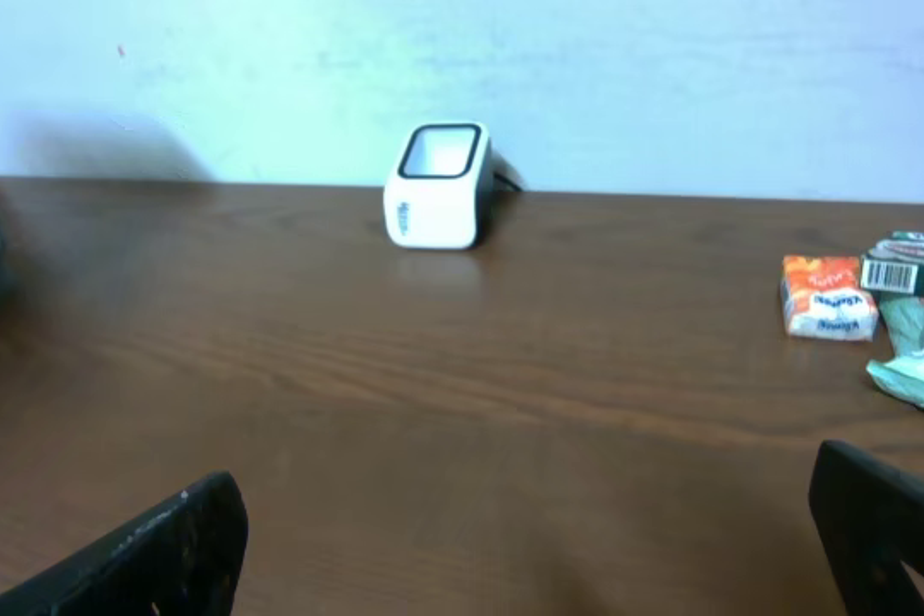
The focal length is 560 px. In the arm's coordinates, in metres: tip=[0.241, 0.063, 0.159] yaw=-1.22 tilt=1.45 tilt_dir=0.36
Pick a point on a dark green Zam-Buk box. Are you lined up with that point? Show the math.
Dark green Zam-Buk box: at (918, 264)
Going straight down, the gripper lands: below the image
Offset right in the image ~ 0.250 m
Offset up in the image ~ 0.253 m
Image right, in the arm's axes = (cos(yaw), sin(yaw)) = (cos(-1.22), sin(-1.22)) = (0.344, -0.939)
Image up, in the arm's axes = (-sin(yaw), cos(yaw)) = (0.939, 0.344)
Move = offset right * image right + offset up * image up = 0.250 * (0.344, -0.939) + 0.253 * (0.939, 0.344) = (0.324, -0.148) m
New position = tip + move = (0.241, 0.063) + (0.324, -0.148) = (0.565, -0.085) m
Length of the move = sqrt(0.324**2 + (-0.148)**2) = 0.356 m
Lined up (within 0.02 m)? 0.356 >= 0.02, so no
